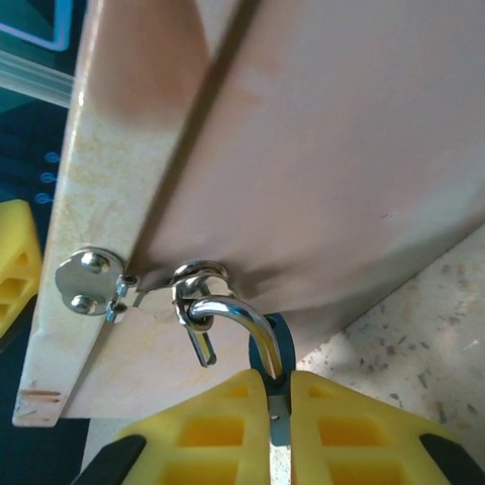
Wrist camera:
Suppose the image is mirrored so that its top and bottom trade places. Is the pink tin near (x=375, y=152) then on the left or right side? Right.
If a hand at the photo's centre retreats from the pink tin near (x=375, y=152), does it go left or right? Left.
